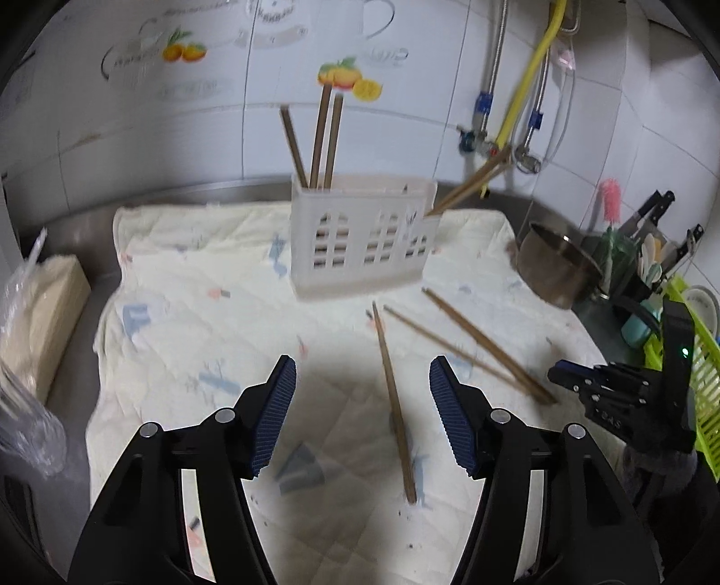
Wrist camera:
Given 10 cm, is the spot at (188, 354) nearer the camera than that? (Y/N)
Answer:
N
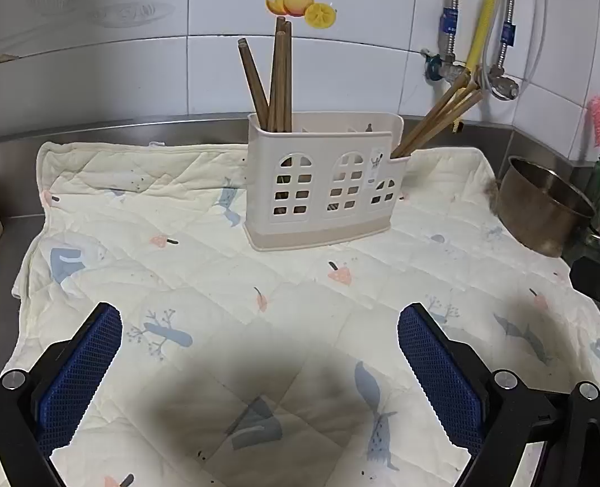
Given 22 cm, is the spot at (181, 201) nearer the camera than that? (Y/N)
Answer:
N
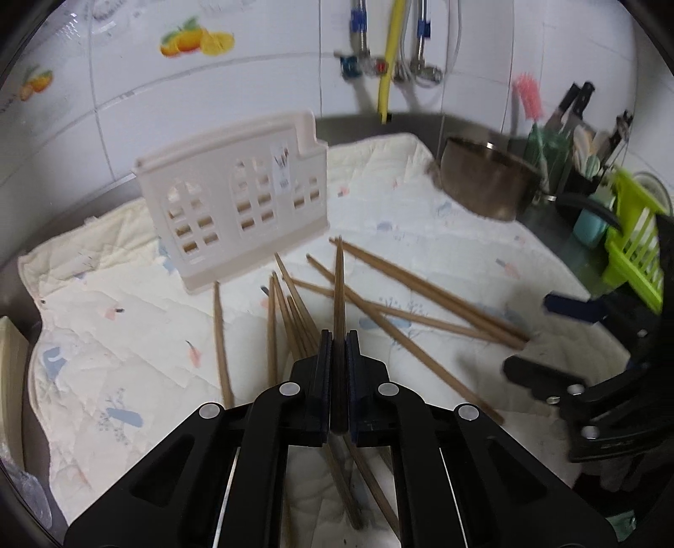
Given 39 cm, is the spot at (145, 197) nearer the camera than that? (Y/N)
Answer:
Y
